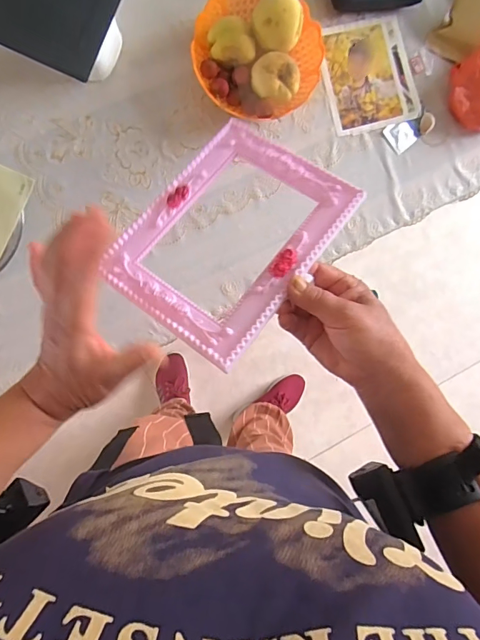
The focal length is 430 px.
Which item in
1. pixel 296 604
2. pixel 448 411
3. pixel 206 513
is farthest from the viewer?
pixel 448 411

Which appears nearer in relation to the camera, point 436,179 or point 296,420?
point 436,179

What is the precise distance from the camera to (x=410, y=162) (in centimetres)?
75.0

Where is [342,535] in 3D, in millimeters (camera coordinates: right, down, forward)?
(52, 110, 218)

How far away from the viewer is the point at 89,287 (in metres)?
0.30

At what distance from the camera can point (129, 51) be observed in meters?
0.70

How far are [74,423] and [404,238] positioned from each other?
1.08 metres

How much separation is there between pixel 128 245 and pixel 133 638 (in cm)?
30.3

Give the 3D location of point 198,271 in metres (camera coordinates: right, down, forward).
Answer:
(-0.069, -0.081, 0.710)

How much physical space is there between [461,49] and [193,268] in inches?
24.38

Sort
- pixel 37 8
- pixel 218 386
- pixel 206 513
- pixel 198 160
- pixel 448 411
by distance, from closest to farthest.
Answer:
pixel 206 513, pixel 448 411, pixel 198 160, pixel 37 8, pixel 218 386

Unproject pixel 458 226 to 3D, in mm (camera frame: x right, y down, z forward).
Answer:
(703, -303, 1379)

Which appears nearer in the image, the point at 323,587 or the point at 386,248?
the point at 323,587

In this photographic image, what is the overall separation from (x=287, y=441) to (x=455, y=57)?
0.88 metres

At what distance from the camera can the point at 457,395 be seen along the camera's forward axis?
4.519 feet

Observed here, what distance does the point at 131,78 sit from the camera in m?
0.70

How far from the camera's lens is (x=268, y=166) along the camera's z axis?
0.41 meters

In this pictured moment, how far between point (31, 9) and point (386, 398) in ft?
1.94

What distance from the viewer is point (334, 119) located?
2.410ft

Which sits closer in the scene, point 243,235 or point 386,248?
point 243,235

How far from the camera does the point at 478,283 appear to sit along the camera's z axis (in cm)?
138.4

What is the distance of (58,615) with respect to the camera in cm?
16.3

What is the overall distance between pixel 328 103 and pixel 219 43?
0.680ft
